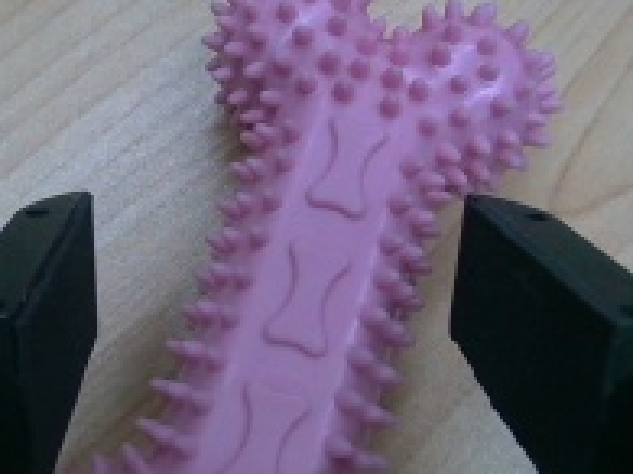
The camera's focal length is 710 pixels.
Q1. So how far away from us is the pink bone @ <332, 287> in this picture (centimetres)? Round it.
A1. 10 cm, roughly.

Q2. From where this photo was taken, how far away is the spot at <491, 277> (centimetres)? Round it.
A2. The camera is 9 cm from the spot at <491, 277>.

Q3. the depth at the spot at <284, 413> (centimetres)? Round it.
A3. Estimated at 9 cm.

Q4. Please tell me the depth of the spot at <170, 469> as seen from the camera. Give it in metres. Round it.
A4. Approximately 0.09 m.

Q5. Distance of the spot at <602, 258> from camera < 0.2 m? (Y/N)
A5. Y

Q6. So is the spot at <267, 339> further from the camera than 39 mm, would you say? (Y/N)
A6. Y

